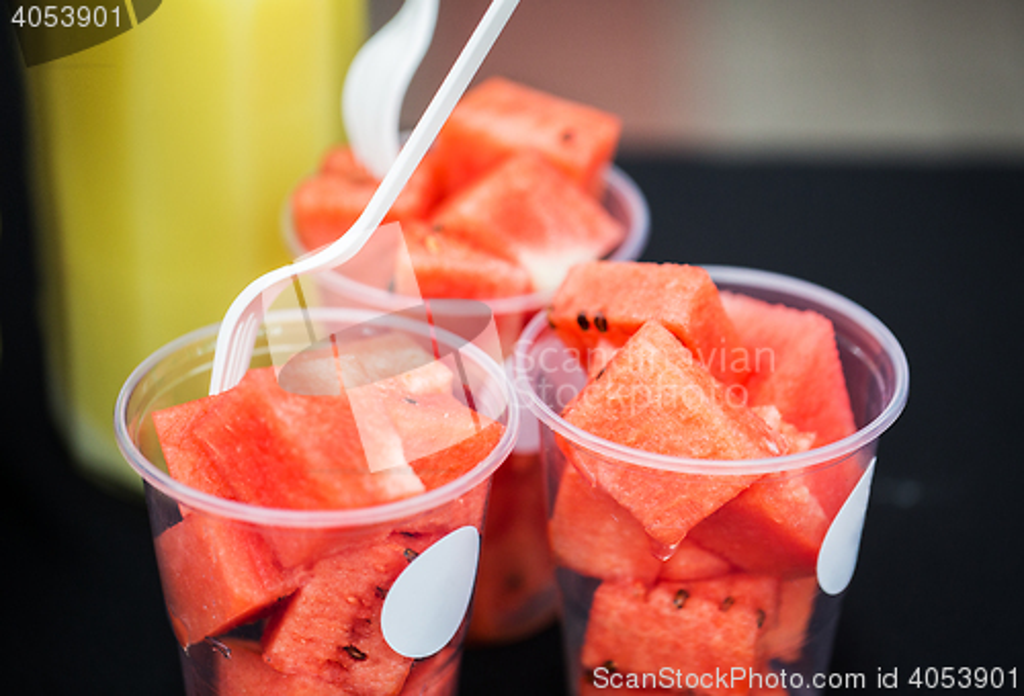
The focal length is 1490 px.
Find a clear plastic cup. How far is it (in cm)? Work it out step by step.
Pixel: (515, 482)
Opposite edges: (506, 641), (609, 170)
Size in the image = √((609 − 506)² + (641 − 170)²) = 482 px
Real size ≈ 13.7 cm
Depth = focal length × real size ÷ size in the image = 1490 × 13.7 ÷ 482 = 42.4 cm
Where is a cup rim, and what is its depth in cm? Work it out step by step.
Pixel: (312, 516)
Opposite edges: (119, 443), (517, 430)
Size in the image = √((517 − 119)² + (443 − 430)²) = 398 px
Real size ≈ 8.3 cm
Depth = focal length × real size ÷ size in the image = 1490 × 8.3 ÷ 398 = 31.1 cm
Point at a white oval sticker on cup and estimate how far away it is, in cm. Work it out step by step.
Pixel: (844, 539)
Opposite edges: (828, 592), (873, 459)
Size in the image = √((873 − 828)² + (592 − 459)²) = 140 px
Real size ≈ 3.3 cm
Depth = focal length × real size ÷ size in the image = 1490 × 3.3 ÷ 140 = 35.1 cm
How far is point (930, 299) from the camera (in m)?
0.563
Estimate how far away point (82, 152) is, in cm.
42.8
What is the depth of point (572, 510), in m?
0.355
